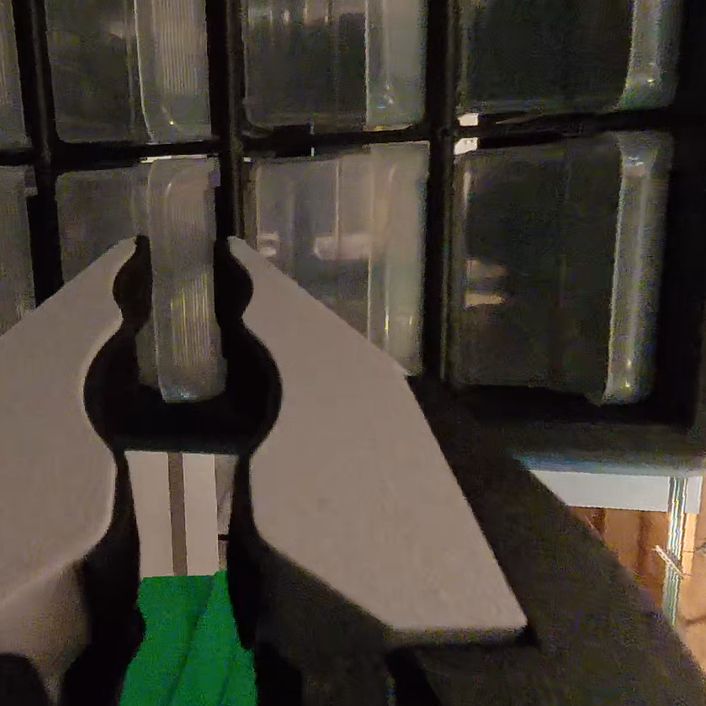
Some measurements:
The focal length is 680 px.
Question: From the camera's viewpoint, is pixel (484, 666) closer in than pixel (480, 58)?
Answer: Yes

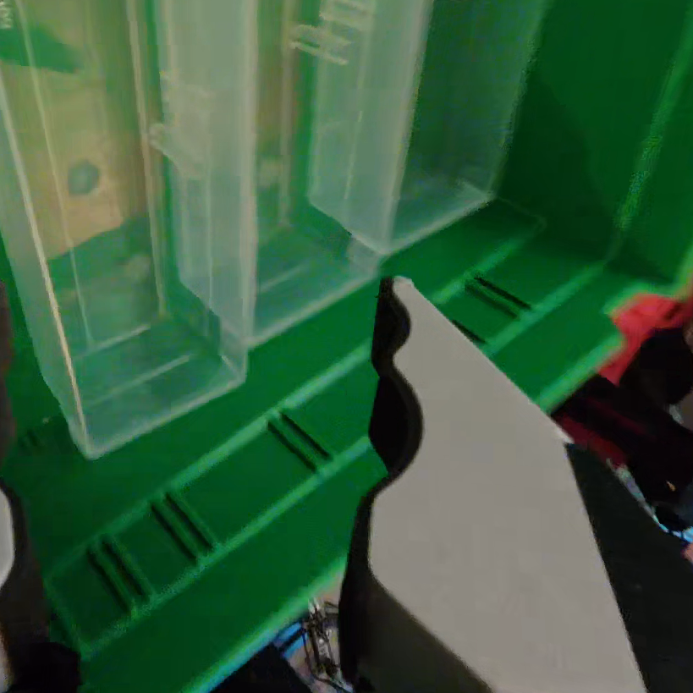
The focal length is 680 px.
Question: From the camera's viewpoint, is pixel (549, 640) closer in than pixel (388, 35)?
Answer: Yes

